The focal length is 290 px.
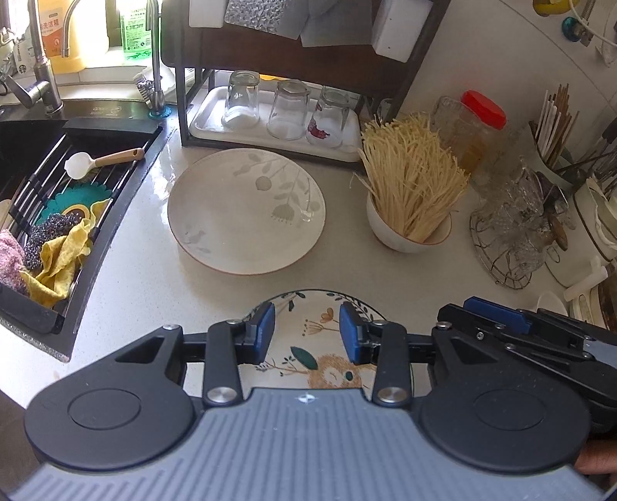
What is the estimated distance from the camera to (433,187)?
33.2 centimetres

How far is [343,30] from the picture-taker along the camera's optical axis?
0.277m

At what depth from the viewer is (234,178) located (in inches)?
14.64

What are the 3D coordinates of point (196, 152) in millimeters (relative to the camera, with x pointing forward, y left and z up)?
(397, 168, 136)

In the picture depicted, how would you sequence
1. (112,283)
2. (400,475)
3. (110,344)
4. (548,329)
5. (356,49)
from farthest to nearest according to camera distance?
(356,49) > (112,283) > (110,344) > (548,329) > (400,475)

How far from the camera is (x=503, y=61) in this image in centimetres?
35.5

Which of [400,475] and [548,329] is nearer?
[400,475]

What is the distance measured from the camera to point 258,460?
40mm

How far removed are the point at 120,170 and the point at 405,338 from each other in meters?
0.464

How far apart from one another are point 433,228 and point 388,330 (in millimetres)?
285

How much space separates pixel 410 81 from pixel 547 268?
48.6 cm

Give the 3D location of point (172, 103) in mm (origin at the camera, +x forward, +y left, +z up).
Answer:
(448, 252, 258)

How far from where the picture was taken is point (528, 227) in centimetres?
32.9

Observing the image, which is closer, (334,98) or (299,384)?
(299,384)

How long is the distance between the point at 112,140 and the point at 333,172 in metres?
0.396

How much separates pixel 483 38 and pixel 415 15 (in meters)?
0.225

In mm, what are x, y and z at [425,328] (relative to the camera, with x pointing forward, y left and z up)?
(327, -146, -106)

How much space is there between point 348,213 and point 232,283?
0.185 meters

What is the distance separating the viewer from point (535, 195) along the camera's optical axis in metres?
0.326

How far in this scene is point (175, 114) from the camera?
43.7 centimetres

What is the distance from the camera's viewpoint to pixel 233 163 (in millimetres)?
369

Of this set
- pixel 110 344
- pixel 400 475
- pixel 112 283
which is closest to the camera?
pixel 400 475
